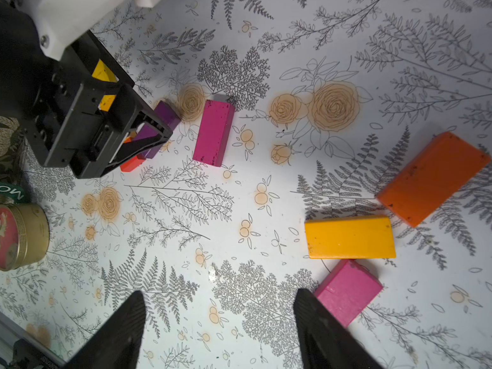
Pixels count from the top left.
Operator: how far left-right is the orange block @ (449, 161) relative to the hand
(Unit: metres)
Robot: Right 0.157 metres
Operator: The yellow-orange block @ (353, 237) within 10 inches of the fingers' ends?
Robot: Yes
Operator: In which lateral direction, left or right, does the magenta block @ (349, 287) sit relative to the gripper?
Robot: Right
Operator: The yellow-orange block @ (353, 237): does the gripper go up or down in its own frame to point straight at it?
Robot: Down
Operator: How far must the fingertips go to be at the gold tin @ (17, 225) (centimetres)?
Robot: About 37.4 centimetres
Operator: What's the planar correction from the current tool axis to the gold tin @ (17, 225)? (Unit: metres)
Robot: Left 0.302 metres, then down 0.111 metres
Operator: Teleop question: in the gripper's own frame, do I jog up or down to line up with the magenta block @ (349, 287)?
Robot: Down
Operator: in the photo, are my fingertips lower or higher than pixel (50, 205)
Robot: Lower
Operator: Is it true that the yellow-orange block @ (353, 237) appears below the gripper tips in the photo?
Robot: No
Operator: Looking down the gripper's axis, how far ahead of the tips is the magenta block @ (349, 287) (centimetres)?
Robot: About 5.4 centimetres
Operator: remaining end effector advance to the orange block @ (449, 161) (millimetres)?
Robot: About 75 millimetres
